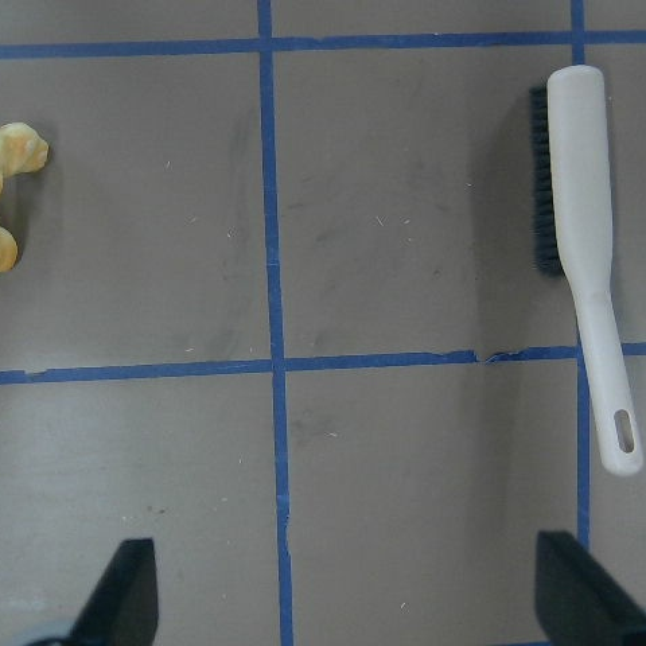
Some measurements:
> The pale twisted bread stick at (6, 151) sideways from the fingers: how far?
Around 20.8 centimetres left.
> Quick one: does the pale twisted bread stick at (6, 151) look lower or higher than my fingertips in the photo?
In the photo, the pale twisted bread stick at (6, 151) appears higher than the fingertips.
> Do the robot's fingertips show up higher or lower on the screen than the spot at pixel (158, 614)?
The robot's fingertips are higher in the photo.
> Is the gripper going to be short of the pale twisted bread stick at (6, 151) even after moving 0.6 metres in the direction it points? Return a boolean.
False
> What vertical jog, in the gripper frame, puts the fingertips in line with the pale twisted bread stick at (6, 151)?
It's 14.6 centimetres up in the gripper's frame.
